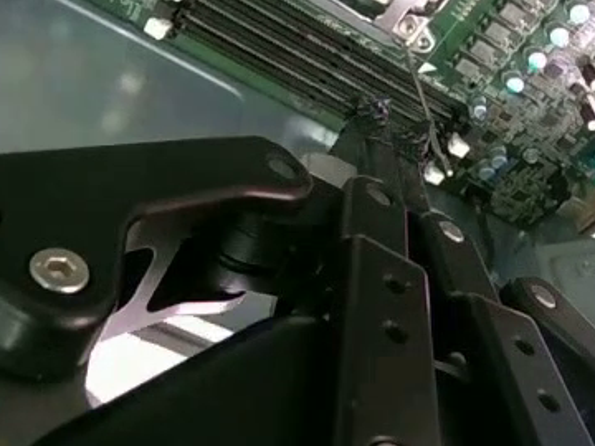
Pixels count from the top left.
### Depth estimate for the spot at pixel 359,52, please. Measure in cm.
29.6 cm.

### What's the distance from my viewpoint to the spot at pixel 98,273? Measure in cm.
7.7 cm.

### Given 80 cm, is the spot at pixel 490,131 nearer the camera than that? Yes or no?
Yes.

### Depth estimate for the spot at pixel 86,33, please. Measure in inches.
11.1 in.

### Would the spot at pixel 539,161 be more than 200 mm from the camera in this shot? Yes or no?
Yes.

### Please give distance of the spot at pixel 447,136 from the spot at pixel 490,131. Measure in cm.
2.4 cm.

